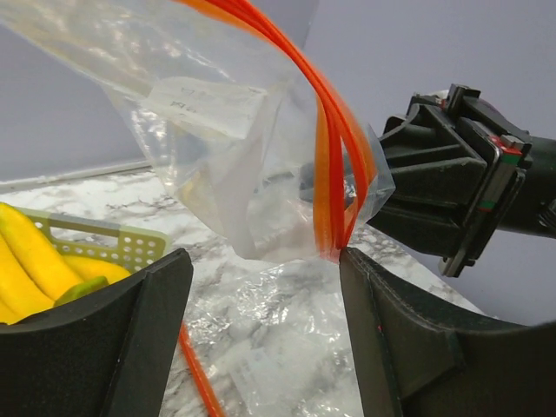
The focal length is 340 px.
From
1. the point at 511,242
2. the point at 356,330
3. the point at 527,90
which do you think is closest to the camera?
the point at 356,330

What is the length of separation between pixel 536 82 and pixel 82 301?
0.666 meters

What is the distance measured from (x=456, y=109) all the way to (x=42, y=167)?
0.632 metres

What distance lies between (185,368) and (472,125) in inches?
14.83

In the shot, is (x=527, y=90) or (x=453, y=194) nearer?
(x=453, y=194)

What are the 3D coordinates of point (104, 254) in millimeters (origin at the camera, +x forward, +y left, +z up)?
(437, 228, -53)

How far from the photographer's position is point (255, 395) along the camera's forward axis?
389 millimetres

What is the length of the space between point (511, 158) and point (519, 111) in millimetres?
520

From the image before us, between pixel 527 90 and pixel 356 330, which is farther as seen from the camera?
pixel 527 90

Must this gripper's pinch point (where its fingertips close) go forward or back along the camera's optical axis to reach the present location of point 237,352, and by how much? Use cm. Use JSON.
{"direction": "forward", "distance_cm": 27.6}

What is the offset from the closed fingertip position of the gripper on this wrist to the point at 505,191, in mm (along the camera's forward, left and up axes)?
(3, -108, 28)

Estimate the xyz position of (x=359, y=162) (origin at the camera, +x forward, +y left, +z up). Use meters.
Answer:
(0.120, -0.027, 0.018)

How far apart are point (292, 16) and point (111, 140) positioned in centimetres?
46.4

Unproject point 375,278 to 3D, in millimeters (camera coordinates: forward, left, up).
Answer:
(104, -29, -20)

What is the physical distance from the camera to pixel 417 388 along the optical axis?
67 mm

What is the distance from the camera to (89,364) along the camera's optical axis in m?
0.068

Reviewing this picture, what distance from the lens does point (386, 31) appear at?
0.670 m

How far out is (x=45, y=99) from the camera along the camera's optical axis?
1.698ft

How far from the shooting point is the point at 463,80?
1.959 feet

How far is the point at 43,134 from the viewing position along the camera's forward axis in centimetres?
54.5

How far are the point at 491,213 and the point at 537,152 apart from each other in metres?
0.048

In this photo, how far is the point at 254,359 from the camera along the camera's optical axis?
0.424 m

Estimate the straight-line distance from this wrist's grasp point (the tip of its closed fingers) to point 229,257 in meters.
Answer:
0.411

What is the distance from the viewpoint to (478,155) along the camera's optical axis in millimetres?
153

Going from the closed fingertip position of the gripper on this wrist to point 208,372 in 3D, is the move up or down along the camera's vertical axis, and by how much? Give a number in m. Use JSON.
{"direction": "down", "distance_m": 0.167}

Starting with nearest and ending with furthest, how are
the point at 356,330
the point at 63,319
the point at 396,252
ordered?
1. the point at 63,319
2. the point at 356,330
3. the point at 396,252

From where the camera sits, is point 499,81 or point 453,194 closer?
point 453,194
